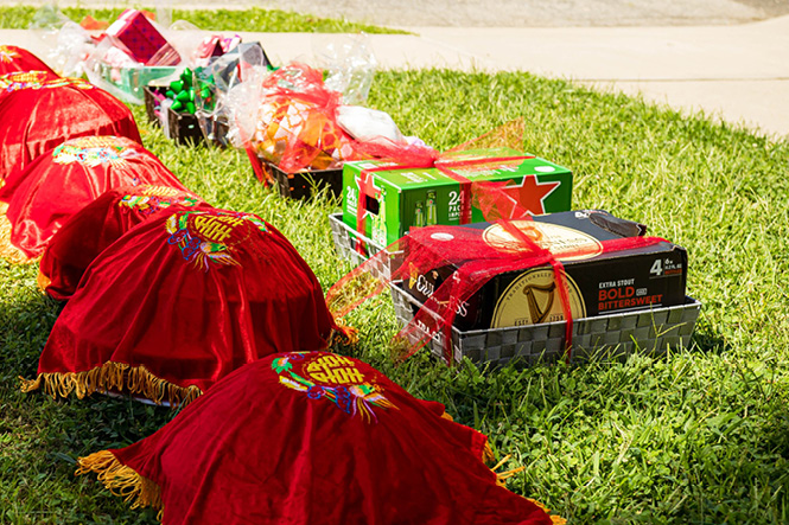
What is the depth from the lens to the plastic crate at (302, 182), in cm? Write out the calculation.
Edges: (263, 169), (342, 177)
Real size across the view ≈ 38.9 cm
Apparent size = √((342 − 263)² + (177 − 169)²) = 79 px
Focal length ≈ 920 px
Depth = focal length × real size / apparent size = 920 × 38.9 / 79 = 453.0 cm
